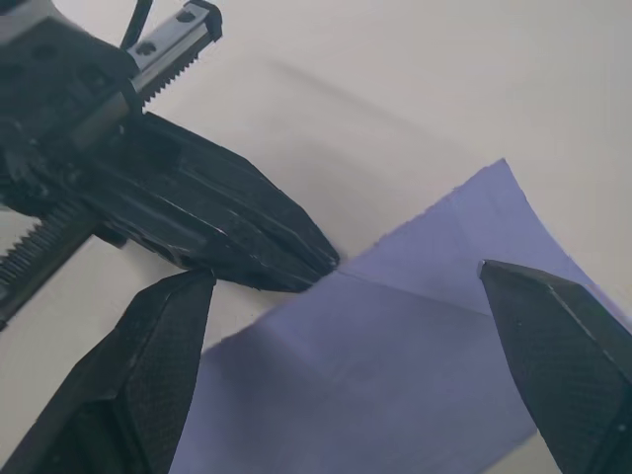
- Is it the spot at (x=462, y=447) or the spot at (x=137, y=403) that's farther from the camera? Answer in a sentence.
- The spot at (x=462, y=447), it's more distant.
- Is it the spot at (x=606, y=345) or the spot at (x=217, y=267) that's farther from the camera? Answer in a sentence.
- The spot at (x=217, y=267), it's more distant.
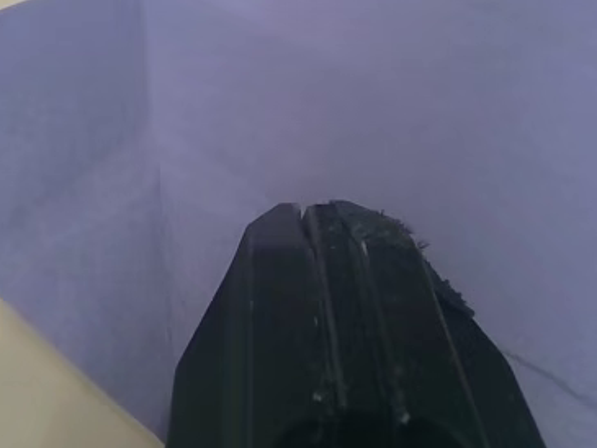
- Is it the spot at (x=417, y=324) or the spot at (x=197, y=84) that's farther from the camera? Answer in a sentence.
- The spot at (x=197, y=84), it's more distant.
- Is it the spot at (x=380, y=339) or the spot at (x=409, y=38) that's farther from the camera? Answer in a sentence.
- The spot at (x=409, y=38), it's more distant.
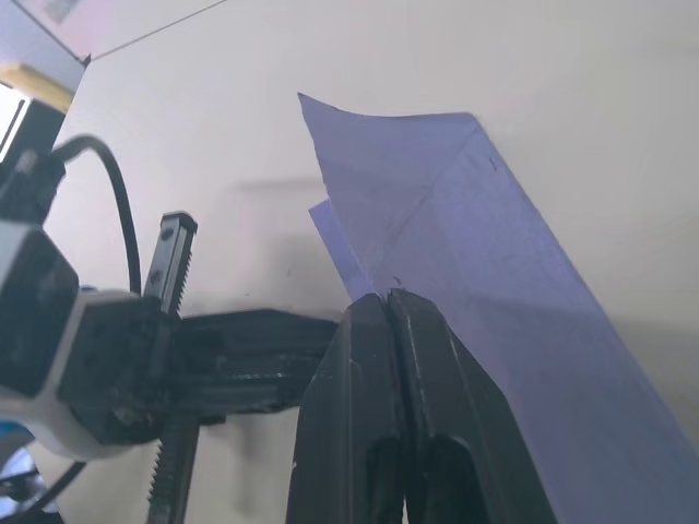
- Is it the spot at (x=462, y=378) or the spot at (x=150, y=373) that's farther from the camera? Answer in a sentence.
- The spot at (x=150, y=373), it's more distant.
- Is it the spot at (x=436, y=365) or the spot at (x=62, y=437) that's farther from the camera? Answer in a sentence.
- The spot at (x=62, y=437), it's more distant.
